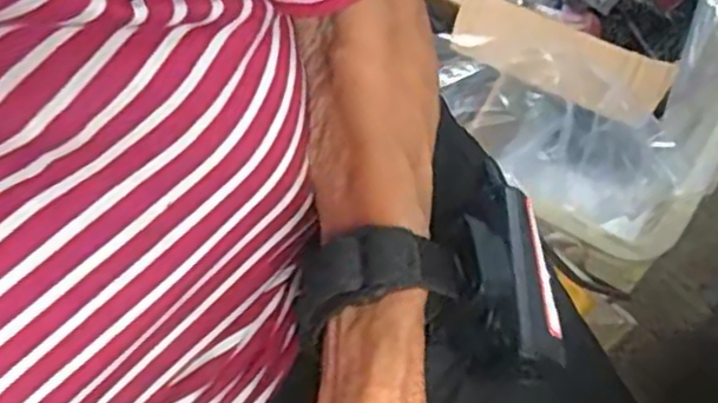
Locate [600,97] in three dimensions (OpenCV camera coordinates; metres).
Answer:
(0.236, -0.102, 0.742)

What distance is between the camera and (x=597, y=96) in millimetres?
744

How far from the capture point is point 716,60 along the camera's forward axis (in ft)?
2.230

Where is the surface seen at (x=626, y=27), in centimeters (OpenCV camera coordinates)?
(31.4, -20.4, 88.2)

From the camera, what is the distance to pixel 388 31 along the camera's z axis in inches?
12.32

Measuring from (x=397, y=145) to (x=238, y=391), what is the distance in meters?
0.125

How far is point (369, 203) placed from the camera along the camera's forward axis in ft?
0.930

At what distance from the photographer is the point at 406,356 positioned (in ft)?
0.808

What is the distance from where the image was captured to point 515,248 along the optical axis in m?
0.286

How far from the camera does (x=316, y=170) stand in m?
0.311

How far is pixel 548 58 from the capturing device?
785mm

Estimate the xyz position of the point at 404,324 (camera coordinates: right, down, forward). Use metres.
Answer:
(0.015, 0.038, 0.252)

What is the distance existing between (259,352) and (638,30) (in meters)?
0.698

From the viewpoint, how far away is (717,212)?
2.951ft
